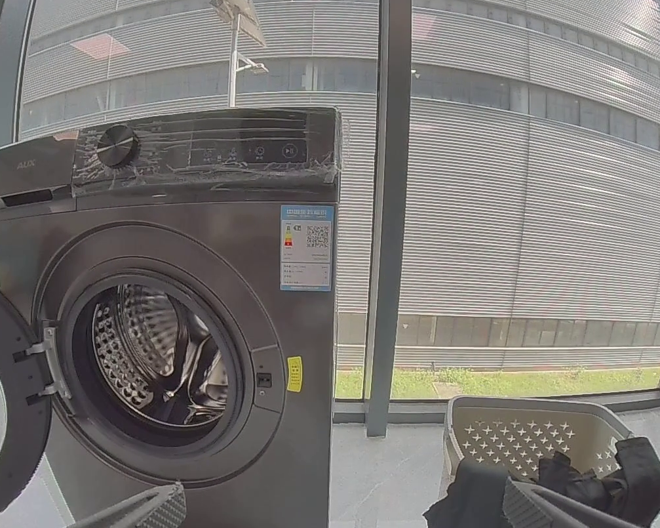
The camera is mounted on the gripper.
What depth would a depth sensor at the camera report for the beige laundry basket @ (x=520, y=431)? roughly 24.6 inches
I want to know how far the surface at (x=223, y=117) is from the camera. roughly 16.6 inches
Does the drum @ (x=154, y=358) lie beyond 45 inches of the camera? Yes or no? no
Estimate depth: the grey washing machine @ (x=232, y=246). roughly 17.3 inches
